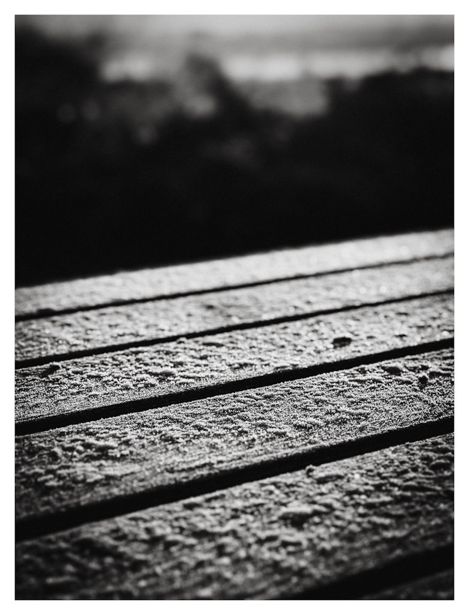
farther from camera: the spot at pixel 104,402 than the wooden plank near 259,534? Write 1 for yes and 0 for no.
=> 1
farther from camera: the spot at pixel 350,439 than the spot at pixel 374,318? Write 1 for yes and 0 for no.
=> 0
If I'm looking through this camera, how far away is the spot at pixel 101,517?
=> About 0.409 meters
Now find how far the spot at pixel 101,517 is from the wooden plank near 259,534.
=> About 0.092 meters
Checking: how far is the spot at pixel 104,402 from the spot at pixel 374,318?
=> About 0.236 meters
